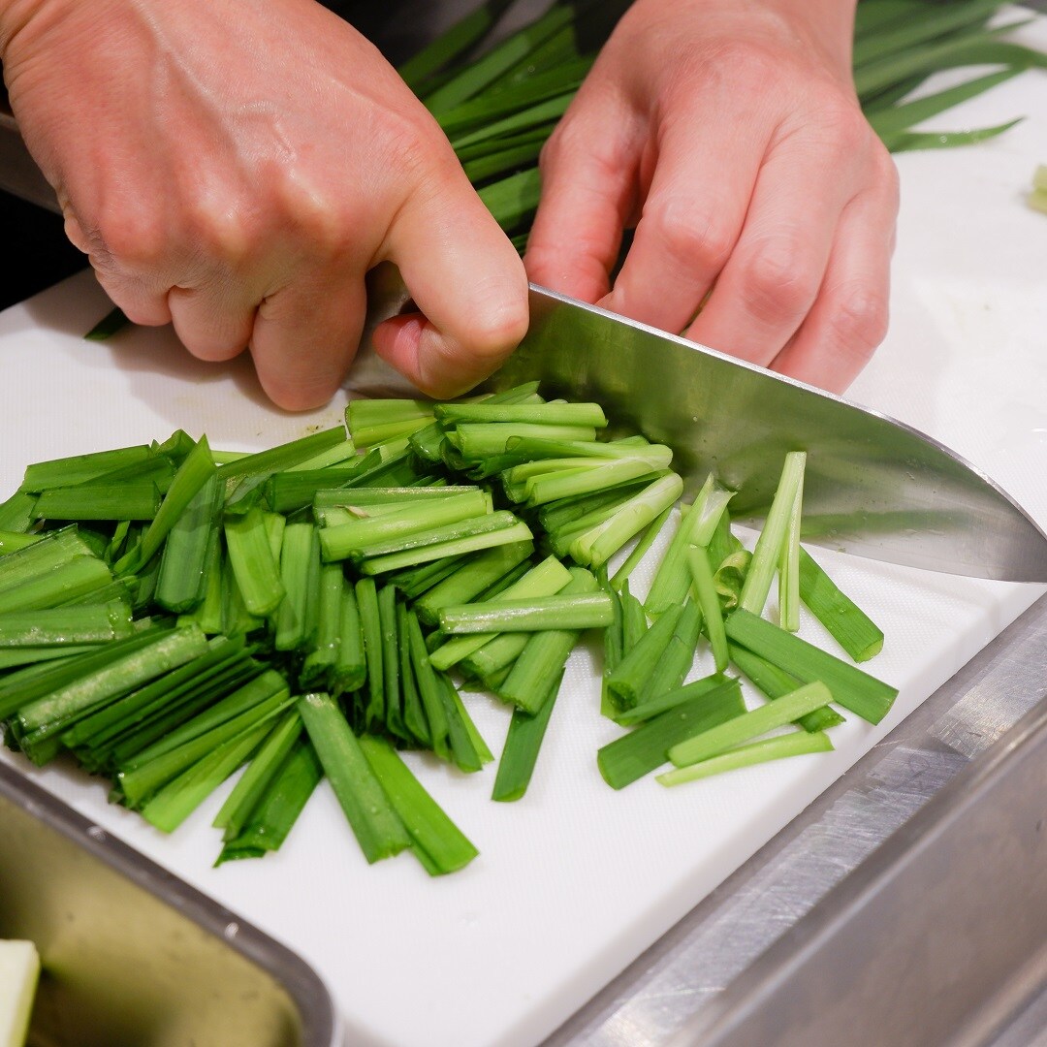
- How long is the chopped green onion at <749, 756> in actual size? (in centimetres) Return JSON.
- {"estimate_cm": 4.2}
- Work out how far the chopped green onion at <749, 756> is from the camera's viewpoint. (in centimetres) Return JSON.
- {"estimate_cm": 40.1}
